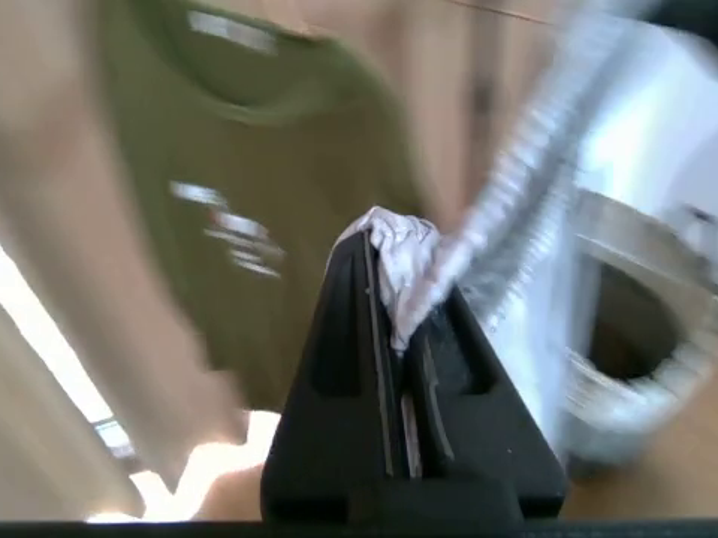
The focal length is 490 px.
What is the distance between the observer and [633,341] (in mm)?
1144

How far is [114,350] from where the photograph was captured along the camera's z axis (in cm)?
77.7

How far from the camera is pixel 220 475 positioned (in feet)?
3.37

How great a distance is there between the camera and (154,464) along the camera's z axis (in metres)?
0.94

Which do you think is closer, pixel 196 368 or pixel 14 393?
pixel 14 393

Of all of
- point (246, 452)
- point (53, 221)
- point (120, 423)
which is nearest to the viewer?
point (53, 221)

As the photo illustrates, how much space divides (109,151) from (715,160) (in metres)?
1.34

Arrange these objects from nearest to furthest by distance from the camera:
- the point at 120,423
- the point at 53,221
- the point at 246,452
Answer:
the point at 53,221 → the point at 120,423 → the point at 246,452

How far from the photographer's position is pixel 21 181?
1.948 ft

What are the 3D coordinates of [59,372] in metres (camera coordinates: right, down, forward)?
(-0.472, 0.164, 0.741)

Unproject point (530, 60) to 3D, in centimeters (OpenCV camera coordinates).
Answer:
(35.5, -43.5, 100.7)

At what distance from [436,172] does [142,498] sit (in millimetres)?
904

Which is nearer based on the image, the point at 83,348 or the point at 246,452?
the point at 83,348

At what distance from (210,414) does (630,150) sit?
1249mm

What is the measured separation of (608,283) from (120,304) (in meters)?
1.03

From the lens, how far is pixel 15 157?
0.58 meters

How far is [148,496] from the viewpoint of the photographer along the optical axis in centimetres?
97.7

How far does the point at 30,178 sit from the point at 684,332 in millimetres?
1234

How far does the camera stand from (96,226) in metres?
0.67

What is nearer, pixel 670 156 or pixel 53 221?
pixel 53 221

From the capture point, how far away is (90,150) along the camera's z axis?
624mm

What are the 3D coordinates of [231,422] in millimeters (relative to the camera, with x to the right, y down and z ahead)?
(-269, 321, 1003)

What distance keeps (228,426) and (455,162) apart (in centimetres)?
73.3
